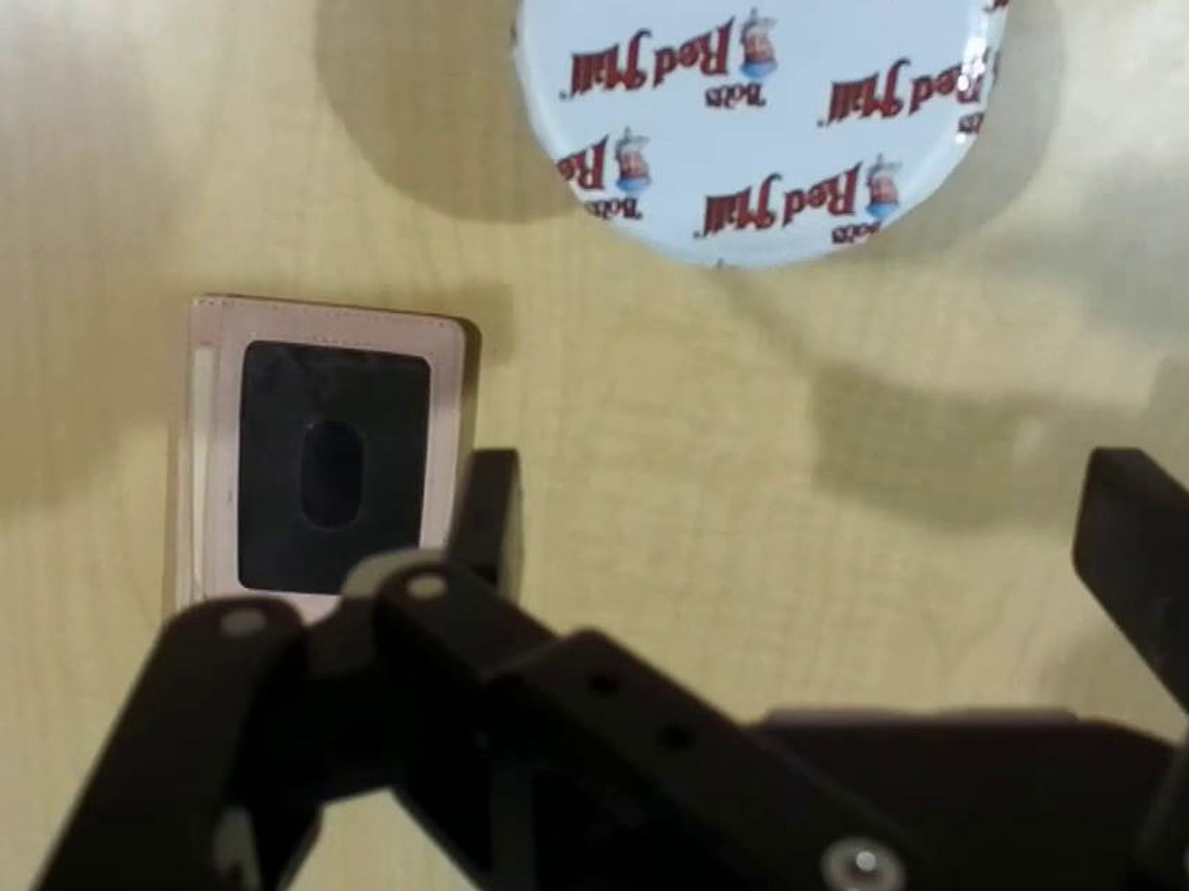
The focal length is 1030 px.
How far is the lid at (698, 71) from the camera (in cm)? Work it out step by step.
Physical size ~ 9.1 cm
Edges: (519, 71), (992, 71)
Size in the image = 992 - 519 = 473 px
Distance = focal length * physical size / size in the image = 1030 * 9.1 / 473 = 19.8 cm
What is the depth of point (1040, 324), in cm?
30.2
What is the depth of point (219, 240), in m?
0.289
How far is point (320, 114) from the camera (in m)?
0.280
